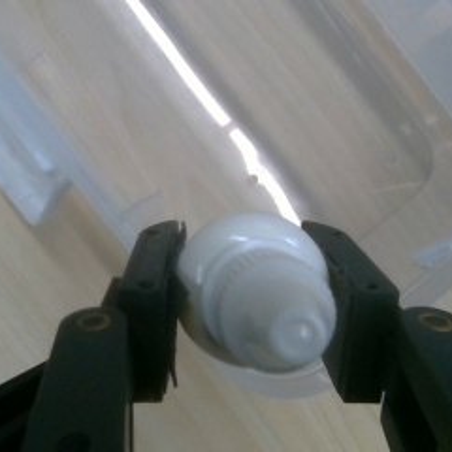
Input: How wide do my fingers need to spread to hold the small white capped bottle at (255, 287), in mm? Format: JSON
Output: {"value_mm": 28}
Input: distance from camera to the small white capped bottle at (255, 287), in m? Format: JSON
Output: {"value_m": 0.074}
